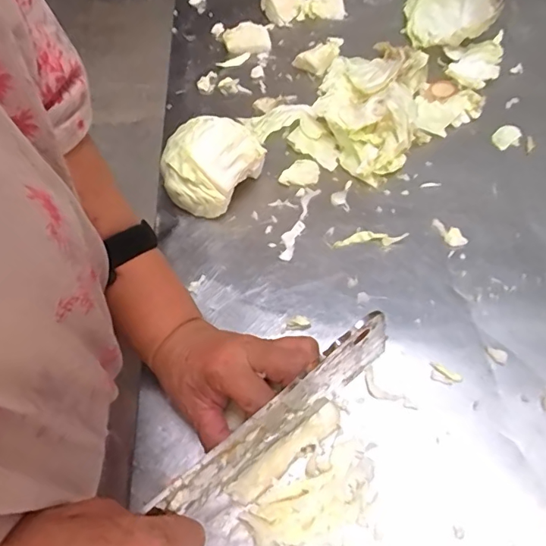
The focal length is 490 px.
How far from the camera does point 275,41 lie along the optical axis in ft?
1.994

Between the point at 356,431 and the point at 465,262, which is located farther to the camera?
the point at 465,262

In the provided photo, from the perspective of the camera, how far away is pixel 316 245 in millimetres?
449

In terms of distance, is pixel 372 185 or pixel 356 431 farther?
pixel 372 185

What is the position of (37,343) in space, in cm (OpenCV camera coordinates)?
(-10.3, 3.1, 21.3)

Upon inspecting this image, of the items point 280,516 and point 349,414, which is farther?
point 349,414

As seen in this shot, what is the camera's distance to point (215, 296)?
430 millimetres

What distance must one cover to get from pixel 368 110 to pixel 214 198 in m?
0.186

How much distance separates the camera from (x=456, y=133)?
512mm

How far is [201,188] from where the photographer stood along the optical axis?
44.5cm

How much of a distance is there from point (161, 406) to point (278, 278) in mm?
145

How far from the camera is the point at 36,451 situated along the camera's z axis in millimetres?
235

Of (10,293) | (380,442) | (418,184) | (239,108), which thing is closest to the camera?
(10,293)

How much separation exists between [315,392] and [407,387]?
0.413 feet

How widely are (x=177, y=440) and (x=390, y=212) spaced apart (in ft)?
0.913

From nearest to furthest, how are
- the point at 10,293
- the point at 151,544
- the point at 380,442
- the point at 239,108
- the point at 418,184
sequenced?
the point at 10,293, the point at 151,544, the point at 380,442, the point at 418,184, the point at 239,108

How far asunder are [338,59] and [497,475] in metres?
0.446

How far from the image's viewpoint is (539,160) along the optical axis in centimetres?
49.2

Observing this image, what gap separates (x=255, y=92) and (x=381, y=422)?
0.386 metres

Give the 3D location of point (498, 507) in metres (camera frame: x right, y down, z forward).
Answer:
(0.156, 0.163, 0.334)

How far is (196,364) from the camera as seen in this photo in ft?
1.067

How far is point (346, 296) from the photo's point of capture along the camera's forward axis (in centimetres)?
41.7

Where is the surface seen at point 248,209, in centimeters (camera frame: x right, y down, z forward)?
(-2.4, -6.1, 47.1)
